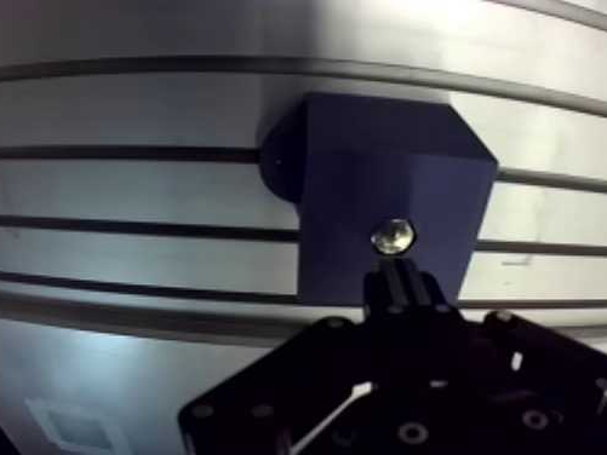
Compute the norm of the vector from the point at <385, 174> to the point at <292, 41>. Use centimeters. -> 8.7
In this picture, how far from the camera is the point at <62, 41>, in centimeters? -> 20.5
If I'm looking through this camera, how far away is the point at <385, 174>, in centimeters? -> 17.0
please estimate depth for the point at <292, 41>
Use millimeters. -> 209
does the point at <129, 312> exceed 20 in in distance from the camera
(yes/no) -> no
